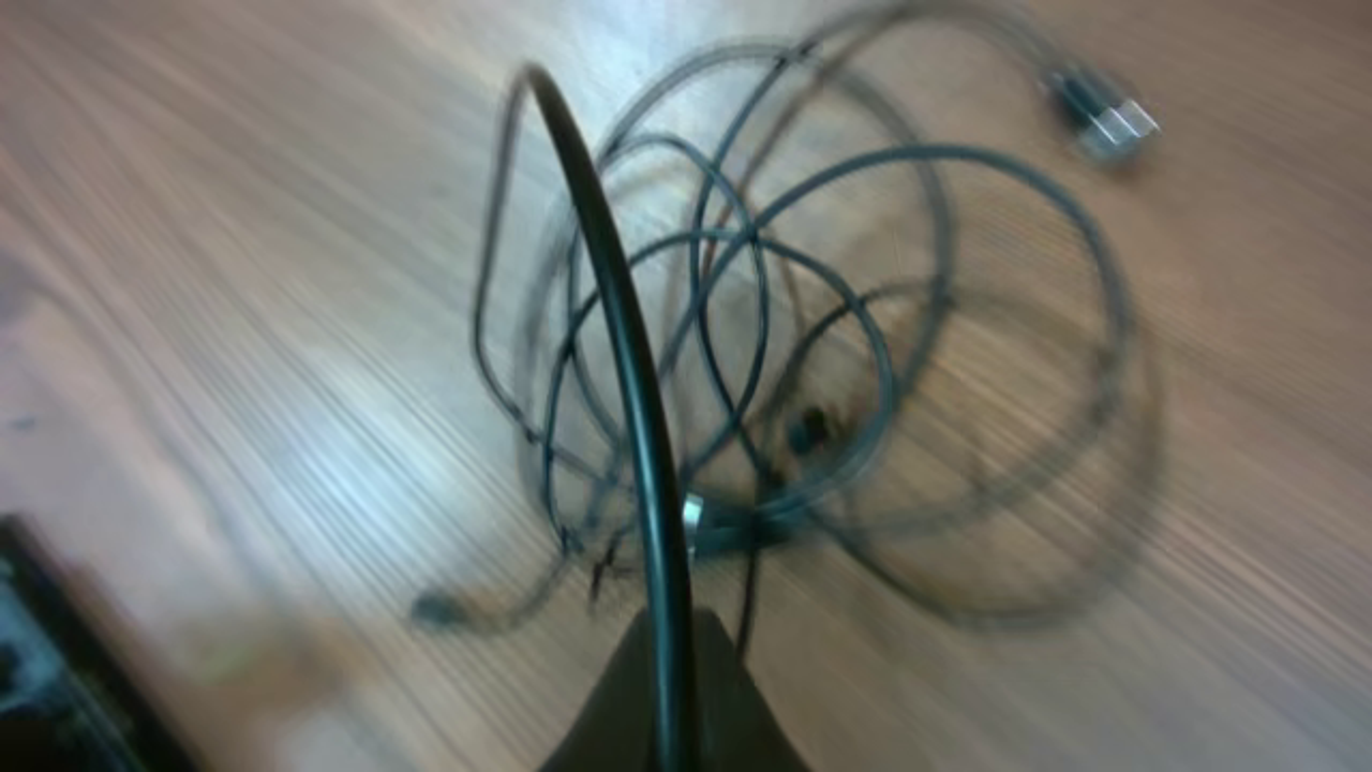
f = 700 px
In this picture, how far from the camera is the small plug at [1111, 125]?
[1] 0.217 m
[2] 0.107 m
1
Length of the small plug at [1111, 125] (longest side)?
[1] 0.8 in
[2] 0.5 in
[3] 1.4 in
3
